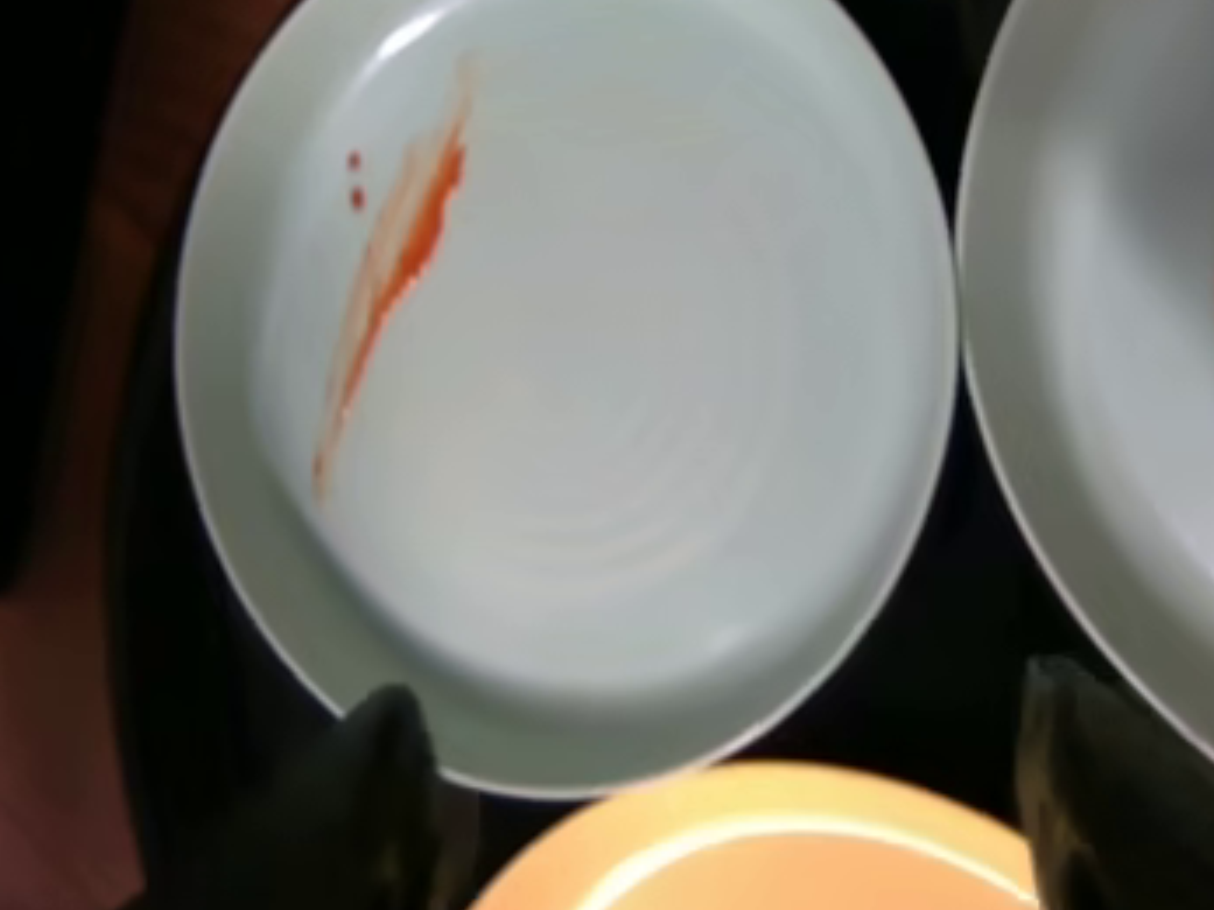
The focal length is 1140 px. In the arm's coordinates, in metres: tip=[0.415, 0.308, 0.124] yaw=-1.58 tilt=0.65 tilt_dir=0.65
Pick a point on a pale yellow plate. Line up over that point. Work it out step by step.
Pale yellow plate: at (739, 897)
Going straight down, the gripper lands at: (986, 585)
Error right in the picture ≈ -0.048 m
Error up in the picture ≈ -0.063 m
Picture right, in the arm's axes = (cos(yaw), sin(yaw)) = (cos(-1.58), sin(-1.58)) = (-0.009, -1.000)
Picture up, in the arm's axes = (-sin(yaw), cos(yaw)) = (1.000, -0.009)
Move = error right × picture right + error up × picture up = -0.048 × (-0.009, -1.000) + (-0.063) × (1.000, -0.009) = (-0.063, 0.049) m
New position = tip + move = (0.415, 0.308) + (-0.063, 0.049) = (0.352, 0.357) m
Length of the move = √((-0.063)² + 0.049²) = 0.080 m
Lined up before the move (within 0.02 m)? 0.080 ≥ 0.02, so no
